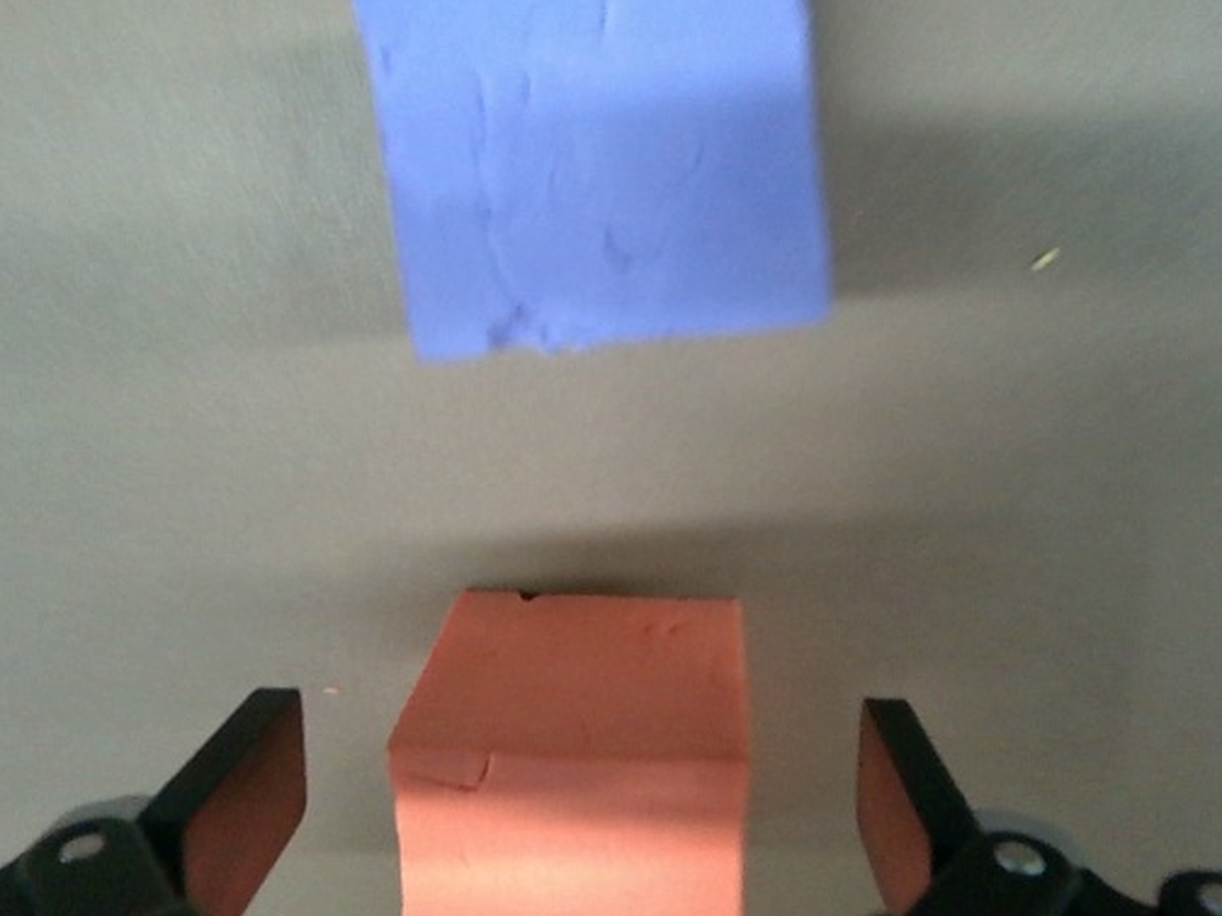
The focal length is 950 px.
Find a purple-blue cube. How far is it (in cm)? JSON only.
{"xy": [593, 69], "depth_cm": 12.9}
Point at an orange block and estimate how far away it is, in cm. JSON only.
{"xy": [567, 749], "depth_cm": 15.8}
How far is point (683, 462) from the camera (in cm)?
20.4
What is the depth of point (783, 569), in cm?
20.8
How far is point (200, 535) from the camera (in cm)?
21.4
